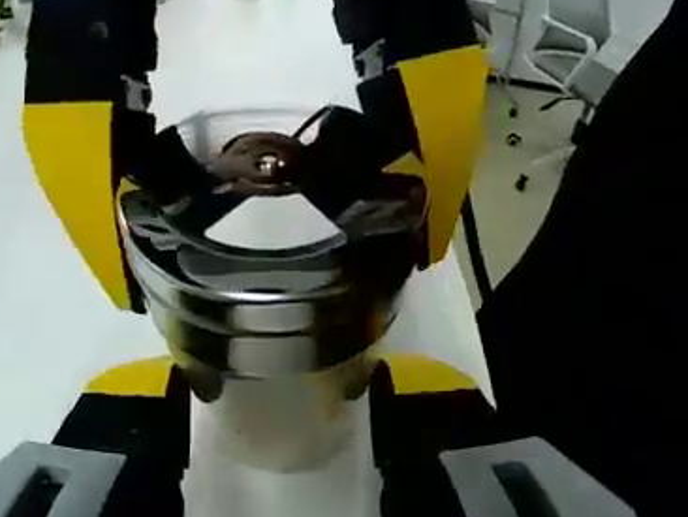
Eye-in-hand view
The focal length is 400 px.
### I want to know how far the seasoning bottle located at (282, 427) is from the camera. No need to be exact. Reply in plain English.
It's 9 centimeters away.

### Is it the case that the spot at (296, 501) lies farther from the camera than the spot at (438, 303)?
no

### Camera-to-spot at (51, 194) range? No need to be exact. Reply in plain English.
Roughly 6 centimeters.

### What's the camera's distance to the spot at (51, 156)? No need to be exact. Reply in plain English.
Maybe 6 centimeters.

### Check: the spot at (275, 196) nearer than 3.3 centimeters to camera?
no

